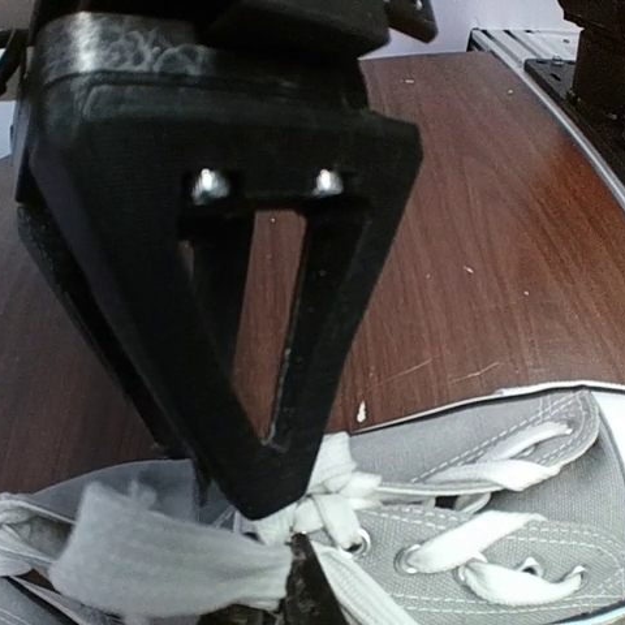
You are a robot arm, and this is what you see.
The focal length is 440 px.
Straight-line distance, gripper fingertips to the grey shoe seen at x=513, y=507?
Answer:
Around 6.6 cm.
